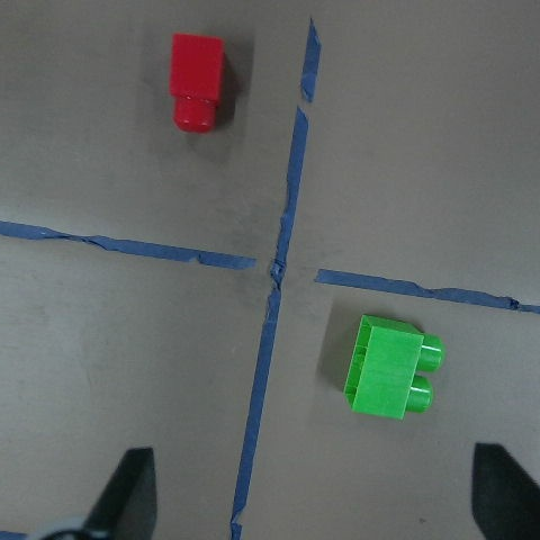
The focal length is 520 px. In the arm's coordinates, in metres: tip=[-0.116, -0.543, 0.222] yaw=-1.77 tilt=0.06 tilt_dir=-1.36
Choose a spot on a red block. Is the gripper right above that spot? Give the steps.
Red block: at (196, 66)
Spot straight below the gripper: (273, 321)
Offset right in the picture: about -0.048 m
Offset up in the picture: about 0.170 m
Picture right, in the arm's axes = (cos(yaw), sin(yaw)) = (cos(-1.77), sin(-1.77)) = (-0.198, -0.980)
Picture up, in the arm's axes = (-sin(yaw), cos(yaw)) = (0.980, -0.198)
Move = offset right * picture right + offset up * picture up = -0.048 * (-0.198, -0.980) + 0.170 * (0.980, -0.198) = (0.176, 0.013) m
New position = tip + move = (-0.116, -0.543) + (0.176, 0.013) = (0.060, -0.530) m
Distance to move = sqrt(0.176^2 + 0.013^2) = 0.176 m
Lined up (within 0.02 m)? 0.176 >= 0.02, so no
